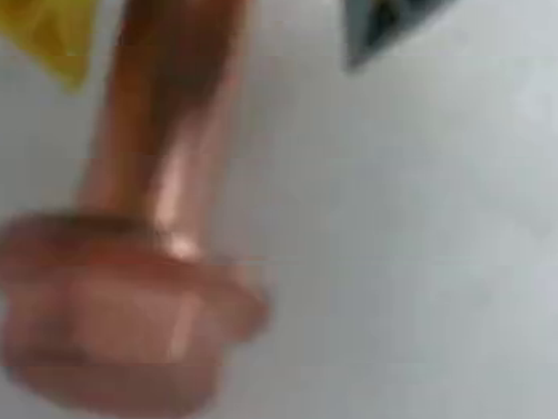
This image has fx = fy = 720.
- what is distance of point (317, 128) to the camera
A) 88 mm
B) 151 mm
- B
- Check whether the distance from the camera to point (258, 7) exceeds 95 mm.
A) No
B) Yes
- B
- Is point (32, 413) less than 100 mm out from the lens?
A) Yes
B) No
- B
